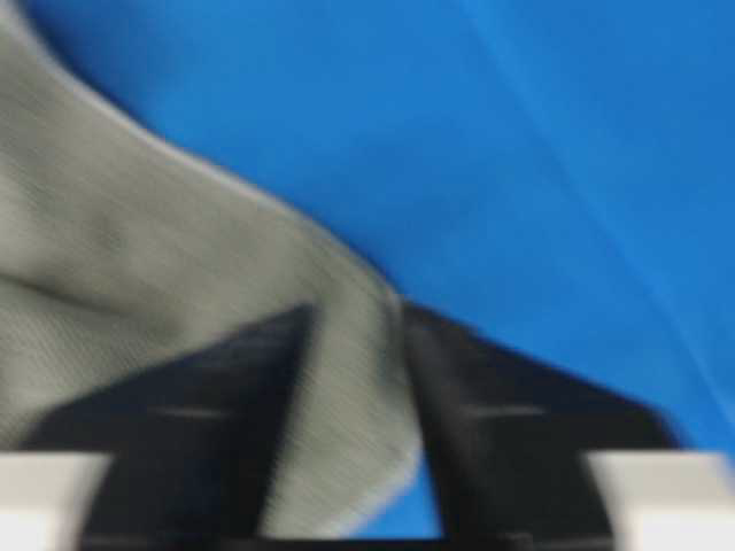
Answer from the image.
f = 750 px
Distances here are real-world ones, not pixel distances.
est. distance the spot at pixel x=564, y=83 to the spot at pixel x=502, y=233:
6.4 centimeters
distance from the spot at pixel x=673, y=199 to the spot at pixel x=651, y=118:
3.2 centimeters
the spot at pixel x=502, y=233 depth (from camera):
25.9 centimeters
3D distance between the spot at pixel x=168, y=156 and the spot at pixel x=312, y=402:
9.6 centimeters
the spot at pixel x=651, y=118 depth:
27.2 centimeters
range to the spot at pixel x=91, y=268:
24.2 centimeters
camera depth of the spot at pixel x=564, y=83:
27.5 centimeters
